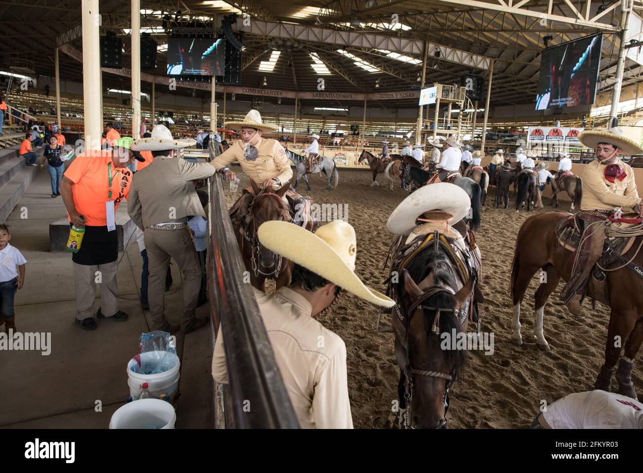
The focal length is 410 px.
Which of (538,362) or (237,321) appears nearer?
(237,321)

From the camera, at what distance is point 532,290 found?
21.1ft

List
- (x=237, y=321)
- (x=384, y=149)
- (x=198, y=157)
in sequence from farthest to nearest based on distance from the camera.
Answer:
(x=384, y=149) > (x=198, y=157) > (x=237, y=321)

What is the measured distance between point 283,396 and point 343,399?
0.53 metres

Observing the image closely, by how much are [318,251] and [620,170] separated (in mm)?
3982

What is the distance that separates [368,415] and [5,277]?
3308mm

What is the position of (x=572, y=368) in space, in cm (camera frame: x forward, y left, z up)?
(414, -253, -134)

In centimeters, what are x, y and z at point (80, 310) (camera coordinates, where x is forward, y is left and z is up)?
(393, 230, -71)

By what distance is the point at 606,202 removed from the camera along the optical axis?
3963 mm

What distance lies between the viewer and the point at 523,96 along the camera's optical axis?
35656 mm

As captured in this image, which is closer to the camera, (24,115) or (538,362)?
(538,362)

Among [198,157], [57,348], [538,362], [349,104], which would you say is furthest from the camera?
[349,104]

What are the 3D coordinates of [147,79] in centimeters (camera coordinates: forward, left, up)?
(3506, 1489, 1341)

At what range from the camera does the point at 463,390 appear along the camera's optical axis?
369cm

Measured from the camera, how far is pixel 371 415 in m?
3.29

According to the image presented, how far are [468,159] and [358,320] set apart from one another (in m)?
13.8

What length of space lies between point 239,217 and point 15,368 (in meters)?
2.52

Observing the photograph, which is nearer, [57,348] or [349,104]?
[57,348]

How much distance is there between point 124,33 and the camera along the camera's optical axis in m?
26.5

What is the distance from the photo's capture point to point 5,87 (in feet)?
106

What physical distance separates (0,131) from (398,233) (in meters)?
15.2

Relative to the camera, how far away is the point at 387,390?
3637 millimetres

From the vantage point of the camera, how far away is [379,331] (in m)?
3.55
